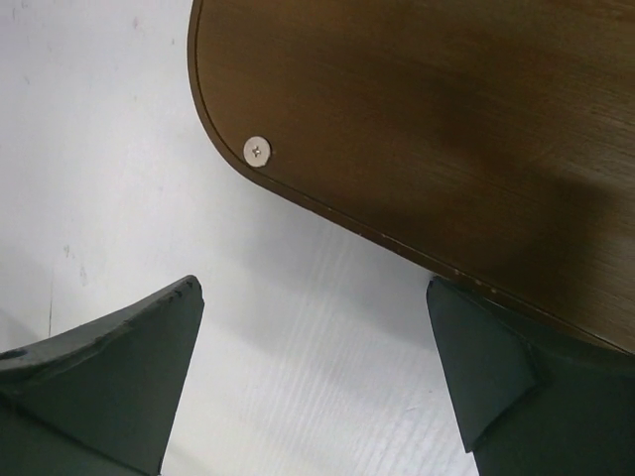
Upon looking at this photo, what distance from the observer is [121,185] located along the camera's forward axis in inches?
8.40

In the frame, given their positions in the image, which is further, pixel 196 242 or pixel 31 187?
pixel 31 187

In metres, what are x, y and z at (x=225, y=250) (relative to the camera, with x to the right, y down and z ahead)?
(-0.046, 0.005, 0.191)

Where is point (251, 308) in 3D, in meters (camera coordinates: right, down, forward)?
(-0.033, 0.034, 0.191)

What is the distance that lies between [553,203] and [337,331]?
0.099 metres

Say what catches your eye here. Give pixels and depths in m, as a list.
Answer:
- small screw (258, 151): 0.156 m

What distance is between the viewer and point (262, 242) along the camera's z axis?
181 mm

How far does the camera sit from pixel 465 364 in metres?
0.113

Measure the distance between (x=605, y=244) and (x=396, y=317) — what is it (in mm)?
77

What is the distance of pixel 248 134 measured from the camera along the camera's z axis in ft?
0.514

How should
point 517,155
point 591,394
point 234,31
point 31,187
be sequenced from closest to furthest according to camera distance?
1. point 591,394
2. point 517,155
3. point 234,31
4. point 31,187

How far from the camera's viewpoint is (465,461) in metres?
0.160

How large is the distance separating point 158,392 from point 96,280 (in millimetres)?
160

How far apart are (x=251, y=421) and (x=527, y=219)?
169mm

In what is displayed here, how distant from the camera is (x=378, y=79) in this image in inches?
5.09

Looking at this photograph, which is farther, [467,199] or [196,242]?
[196,242]

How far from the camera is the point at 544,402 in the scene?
0.075 m

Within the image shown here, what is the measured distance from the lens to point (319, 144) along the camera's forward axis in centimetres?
14.4
